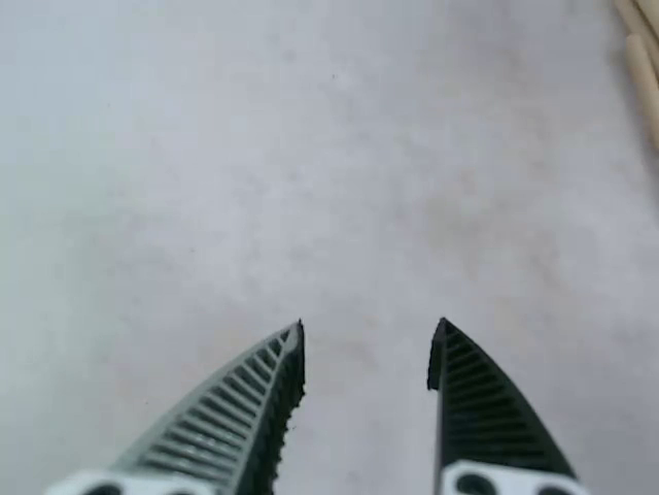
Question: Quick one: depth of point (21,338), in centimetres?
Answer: 19.4 centimetres

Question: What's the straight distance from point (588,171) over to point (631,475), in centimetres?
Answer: 9.5 centimetres

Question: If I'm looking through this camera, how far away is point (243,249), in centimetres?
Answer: 17.7 centimetres

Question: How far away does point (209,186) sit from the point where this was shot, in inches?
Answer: 7.2 inches

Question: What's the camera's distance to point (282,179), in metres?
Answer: 0.177 metres

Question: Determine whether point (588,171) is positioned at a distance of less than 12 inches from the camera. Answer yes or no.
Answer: yes

